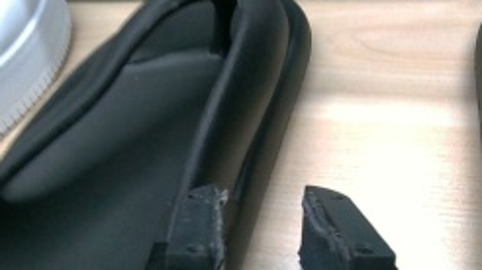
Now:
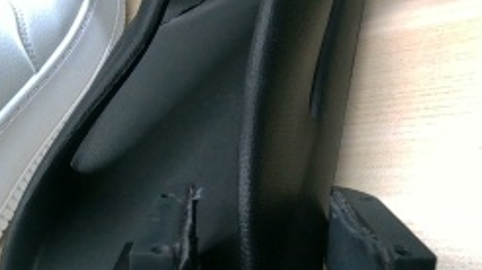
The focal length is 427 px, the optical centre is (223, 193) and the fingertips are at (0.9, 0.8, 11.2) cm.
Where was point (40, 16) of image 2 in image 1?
out of view
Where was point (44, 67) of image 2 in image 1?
out of view
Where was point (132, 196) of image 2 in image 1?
[55, 236]
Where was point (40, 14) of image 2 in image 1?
out of view
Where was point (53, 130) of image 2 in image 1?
out of view
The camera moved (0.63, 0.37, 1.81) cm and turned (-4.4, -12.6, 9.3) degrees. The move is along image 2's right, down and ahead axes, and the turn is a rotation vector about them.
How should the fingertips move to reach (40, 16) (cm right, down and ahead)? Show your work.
Same point in image 1: out of view, so can't triangulate
Depth by eye ≈ 20.8 cm
Right of the camera = (x − centre x) × depth ÷ focal length = (40 − 223) × 20.8 ÷ 427 = -8.9 cm
Down from the camera = (y − centre y) × depth ÷ focal length = (16 − 193) × 20.8 ÷ 427 = -8.6 cm
From the fingertips = (right, down, depth) − fingertips = (-8.9, -8.6, 20.8) − (0.9, 0.8, 11.2) = (-9.8, -9.4, 9.6) cm
Would closing now pinch that exact spot? no
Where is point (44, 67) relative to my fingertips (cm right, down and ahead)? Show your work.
Same point in image 1: out of view, so can't triangulate
Depth by eye ≈ 20.4 cm
Right of the camera ≈ -8.7 cm
Down from the camera ≈ -6.1 cm
From the fingertips = (right, down, depth) − fingertips = (-8.7, -6.1, 20.4) − (0.9, 0.8, 11.2) = (-9.6, -6.9, 9.2) cm
Would closing now pinch that exact spot? no
